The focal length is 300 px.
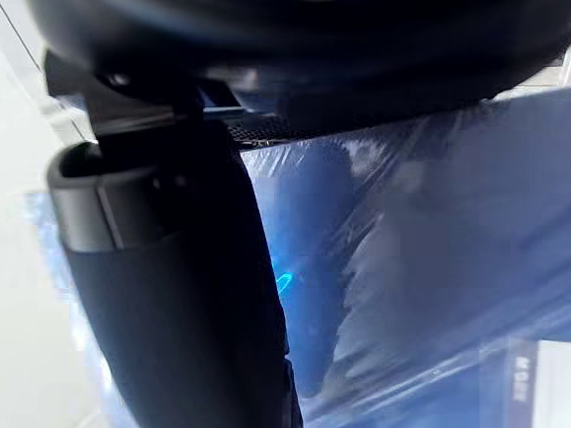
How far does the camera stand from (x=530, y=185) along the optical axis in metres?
0.183

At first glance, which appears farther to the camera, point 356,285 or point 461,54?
point 356,285

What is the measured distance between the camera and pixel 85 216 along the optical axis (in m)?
0.050

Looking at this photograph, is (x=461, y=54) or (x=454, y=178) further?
(x=454, y=178)

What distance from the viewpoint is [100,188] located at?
0.158 feet

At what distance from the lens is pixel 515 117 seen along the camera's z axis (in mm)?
175

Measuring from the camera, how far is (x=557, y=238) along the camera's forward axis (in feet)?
0.609

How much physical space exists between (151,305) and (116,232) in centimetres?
1.5

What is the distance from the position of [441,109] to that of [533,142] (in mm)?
115

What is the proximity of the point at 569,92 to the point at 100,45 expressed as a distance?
23.6 centimetres

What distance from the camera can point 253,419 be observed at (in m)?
0.070

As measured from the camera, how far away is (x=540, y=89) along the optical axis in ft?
0.561

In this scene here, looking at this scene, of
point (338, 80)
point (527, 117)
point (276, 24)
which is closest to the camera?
point (276, 24)

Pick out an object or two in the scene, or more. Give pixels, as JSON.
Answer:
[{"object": "blue cover", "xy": [448, 229]}]

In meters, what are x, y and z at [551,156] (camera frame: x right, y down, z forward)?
(0.165, -0.036, 0.177)

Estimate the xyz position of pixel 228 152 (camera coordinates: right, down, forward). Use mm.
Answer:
(-12, -13, 65)

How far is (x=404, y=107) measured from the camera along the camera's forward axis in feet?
0.331
